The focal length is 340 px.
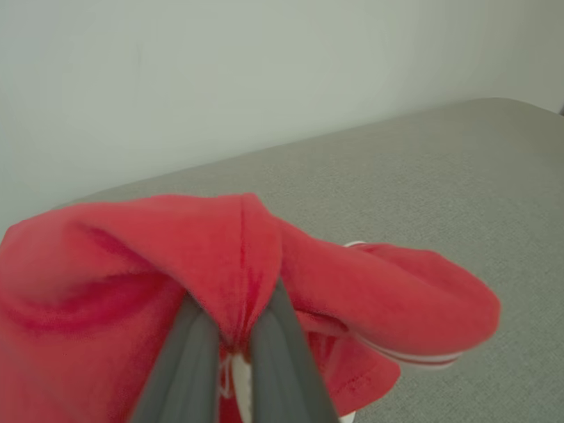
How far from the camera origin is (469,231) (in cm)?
41.1

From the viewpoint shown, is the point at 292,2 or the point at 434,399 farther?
the point at 292,2

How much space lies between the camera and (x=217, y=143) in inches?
19.75

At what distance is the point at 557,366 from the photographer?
0.314 metres

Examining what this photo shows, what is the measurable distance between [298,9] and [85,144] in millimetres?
310

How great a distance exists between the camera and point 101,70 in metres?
0.364

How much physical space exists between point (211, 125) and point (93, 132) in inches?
6.23

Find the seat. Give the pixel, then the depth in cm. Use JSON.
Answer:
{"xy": [503, 183], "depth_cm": 48.7}

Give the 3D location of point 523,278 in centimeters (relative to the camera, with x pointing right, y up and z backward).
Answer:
(23.5, -6.7, -37.8)

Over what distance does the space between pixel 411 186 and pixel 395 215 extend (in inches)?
2.39

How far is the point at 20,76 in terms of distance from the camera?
325 millimetres

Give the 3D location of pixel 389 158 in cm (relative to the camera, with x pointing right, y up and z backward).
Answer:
(14.1, 7.1, -49.1)

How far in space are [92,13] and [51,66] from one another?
2.83 inches

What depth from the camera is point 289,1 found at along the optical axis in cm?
41.6

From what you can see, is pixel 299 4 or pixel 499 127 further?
pixel 499 127

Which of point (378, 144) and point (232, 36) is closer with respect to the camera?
point (232, 36)

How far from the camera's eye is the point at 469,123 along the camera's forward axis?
1.949ft

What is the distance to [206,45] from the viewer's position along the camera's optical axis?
0.404 meters
